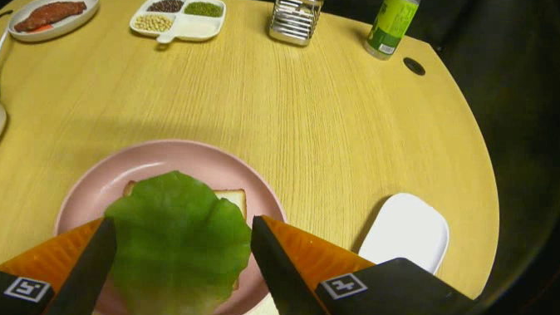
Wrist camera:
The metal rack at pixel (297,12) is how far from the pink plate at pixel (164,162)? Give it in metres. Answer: Around 0.338 metres, point to point.
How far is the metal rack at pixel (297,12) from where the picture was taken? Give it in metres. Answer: Its depth is about 0.384 metres.
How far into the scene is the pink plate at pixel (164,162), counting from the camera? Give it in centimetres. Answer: About 25.0 centimetres.
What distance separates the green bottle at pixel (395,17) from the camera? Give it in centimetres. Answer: That's 39.2 centimetres.
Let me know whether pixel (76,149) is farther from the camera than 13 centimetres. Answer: Yes
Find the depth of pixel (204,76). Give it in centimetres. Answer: The depth is 34.8 centimetres.
